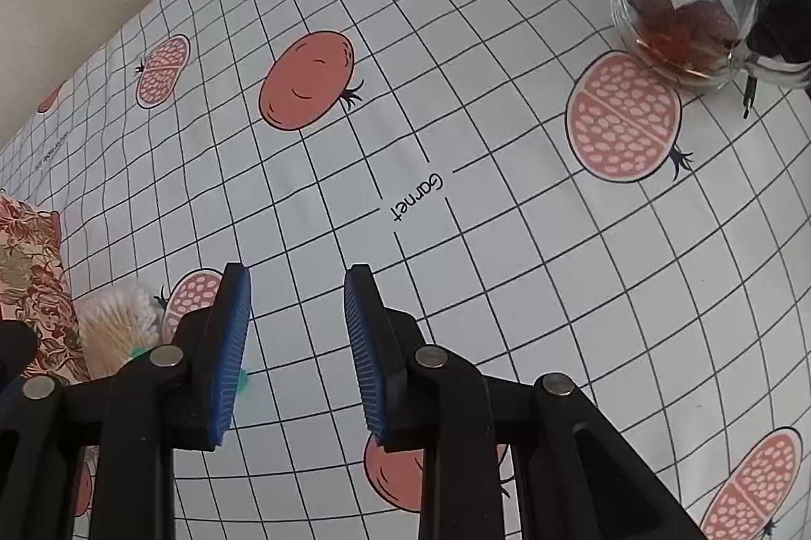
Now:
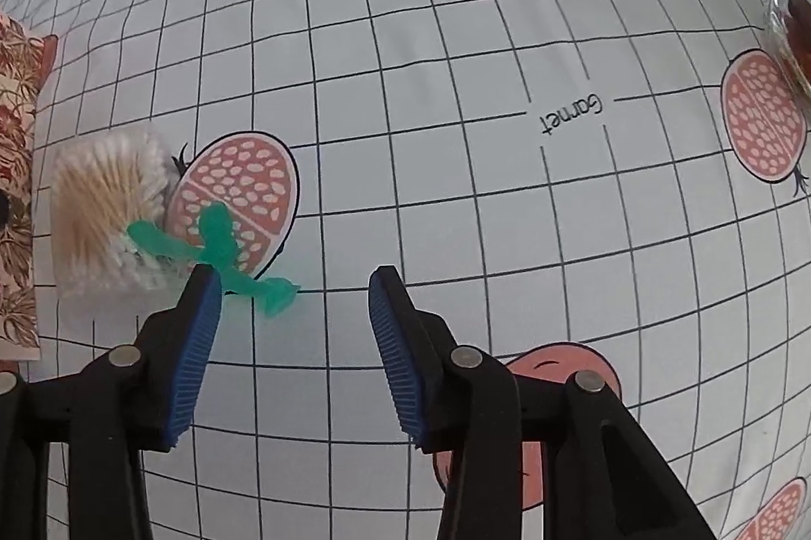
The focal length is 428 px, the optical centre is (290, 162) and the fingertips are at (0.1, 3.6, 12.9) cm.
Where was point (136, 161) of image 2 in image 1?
[130, 307]
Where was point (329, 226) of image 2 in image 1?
[260, 325]
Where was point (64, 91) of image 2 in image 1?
[74, 258]
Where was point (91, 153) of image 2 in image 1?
[99, 306]
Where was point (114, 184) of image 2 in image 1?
[119, 326]
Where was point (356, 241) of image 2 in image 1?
[279, 331]
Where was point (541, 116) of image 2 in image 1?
[392, 208]
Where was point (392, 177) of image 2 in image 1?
[293, 282]
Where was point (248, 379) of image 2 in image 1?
[235, 438]
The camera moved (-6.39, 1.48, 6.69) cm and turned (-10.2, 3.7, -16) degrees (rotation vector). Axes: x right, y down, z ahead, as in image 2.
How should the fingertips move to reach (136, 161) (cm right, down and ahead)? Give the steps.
Match in image 1: (130, 307)
Lens distortion: too large to triangulate
Estimated depth ≈ 18.4 cm
Right of the camera ≈ -6.9 cm
Down from the camera ≈ 0.0 cm
From the fingertips = (right, down, depth) - fingertips = (-6.9, 0.0, 18.4) - (0.1, 3.6, 12.9) = (-7.0, -3.6, 5.5) cm
Between the fingers? no
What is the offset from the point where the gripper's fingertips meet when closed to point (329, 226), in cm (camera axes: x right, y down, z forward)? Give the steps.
Match in image 1: (260, 325)
Lens distortion: small
Corrected for the turn = (260, 325) rotated by (10.2, -3.7, 16) degrees = (202, 227)
Shift in x = 202 - 329 = -127 px
Pixels from centre = 202 - 290 = -88 px
Depth = (focal length × move right - pixels from centre × move ahead) / shift = (428 × (-6.39) - (-88) × 6.69) / (-127) = (-2734.92 - (-588.72)) / (-127) = -2146.2 / (-127) = 16.9 cm
Right of the camera = (x - centre x) × depth / focal length = (329 - 290) × 16.9 / 428 = 1.5 cm
Down from the camera = (y - centre y) × depth / focal length = (226 - 162) × 16.9 / 428 = 2.5 cm
From the fingertips = (right, down, depth) - fingertips = (1.5, 2.5, 16.9) - (0.1, 3.6, 12.9) = (1.4, -1.1, 4.0) cm
Between the fingers? no
